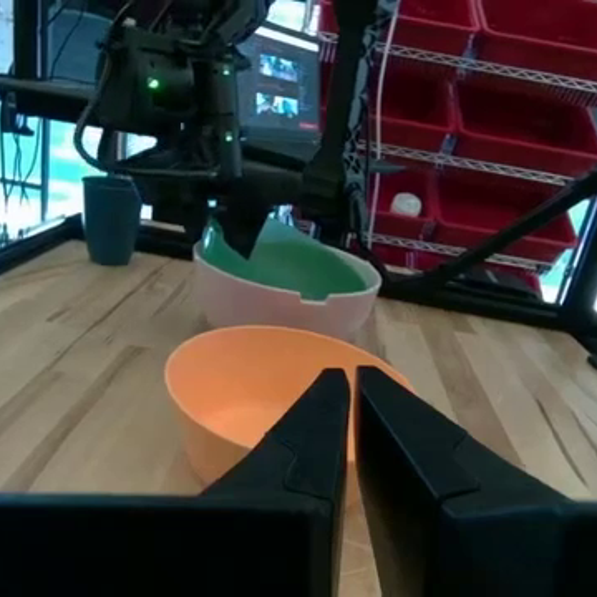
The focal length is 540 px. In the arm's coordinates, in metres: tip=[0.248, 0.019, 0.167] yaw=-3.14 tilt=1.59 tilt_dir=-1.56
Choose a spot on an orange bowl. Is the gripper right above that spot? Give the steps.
Orange bowl: at (241, 370)
Where the gripper would land: below the picture
Gap right in the picture ≈ -0.031 m
Gap up in the picture ≈ 0.278 m
Picture right, in the arm's axes = (cos(yaw), sin(yaw)) = (cos(-3.14), sin(-3.14)) = (-1.000, -0.002)
Picture up, in the arm's axes = (-sin(yaw), cos(yaw)) = (0.002, -1.000)
Move = gap right × picture right + gap up × picture up = -0.031 × (-1.000, -0.002) + 0.278 × (0.002, -1.000) = (0.032, -0.278) m
Goal = tip + move = (0.248, 0.019) + (0.032, -0.278) = (0.280, -0.259) m
Length of the move = √(0.032² + (-0.278)²) = 0.280 m
Lined up (within 0.02 m)? 0.280 ≥ 0.02, so no
